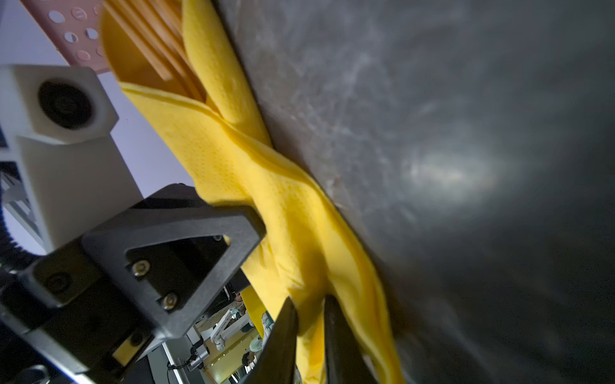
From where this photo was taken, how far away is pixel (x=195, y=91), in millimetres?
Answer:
about 75 millimetres
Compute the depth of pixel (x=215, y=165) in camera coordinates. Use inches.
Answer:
about 3.2 inches
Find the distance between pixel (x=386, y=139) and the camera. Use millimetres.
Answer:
about 34 millimetres
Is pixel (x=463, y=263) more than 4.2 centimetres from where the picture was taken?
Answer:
no
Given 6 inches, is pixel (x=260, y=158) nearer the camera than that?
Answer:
yes
